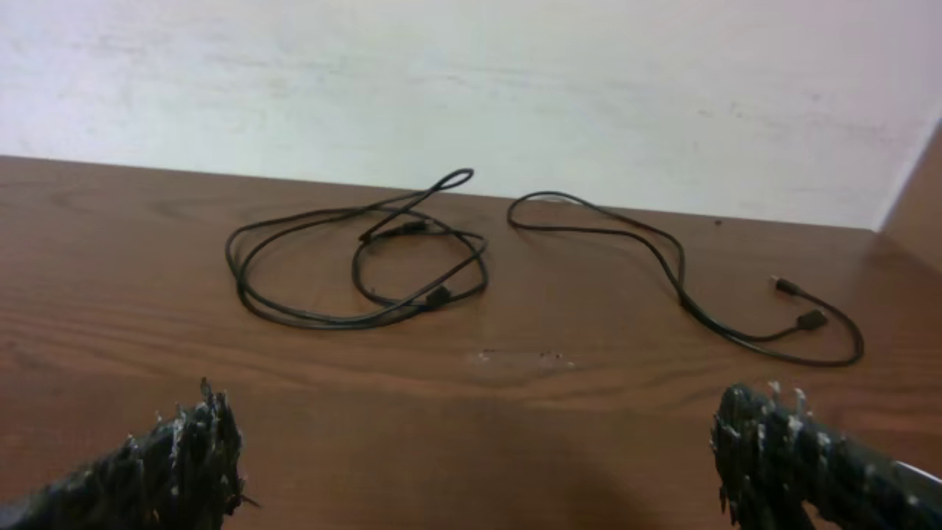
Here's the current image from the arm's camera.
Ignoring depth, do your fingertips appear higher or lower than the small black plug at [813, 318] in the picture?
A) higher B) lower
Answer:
B) lower
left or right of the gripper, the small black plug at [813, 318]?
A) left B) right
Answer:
B) right
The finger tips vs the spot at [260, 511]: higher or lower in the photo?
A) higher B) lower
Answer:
A) higher
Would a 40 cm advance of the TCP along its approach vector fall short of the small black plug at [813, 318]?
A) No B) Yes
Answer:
A) No
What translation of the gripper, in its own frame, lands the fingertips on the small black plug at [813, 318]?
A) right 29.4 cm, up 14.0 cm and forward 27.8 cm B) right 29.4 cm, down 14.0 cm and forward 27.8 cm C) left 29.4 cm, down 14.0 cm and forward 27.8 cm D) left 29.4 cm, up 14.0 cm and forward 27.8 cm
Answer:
B) right 29.4 cm, down 14.0 cm and forward 27.8 cm
